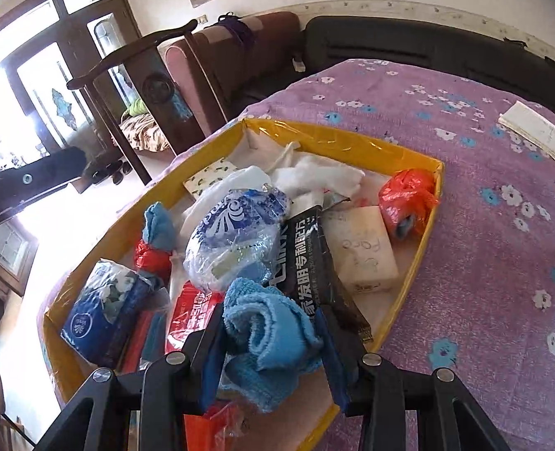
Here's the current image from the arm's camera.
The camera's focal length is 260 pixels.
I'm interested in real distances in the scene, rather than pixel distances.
From the spot at pixel (91, 180) to the spot at pixel (147, 178) it is two hundred thirty-five centimetres.
Looking through the camera, the spot at pixel (363, 72) is about forty-seven centimetres away.
The spot at pixel (147, 178) sits seventy-one centimetres from the camera.
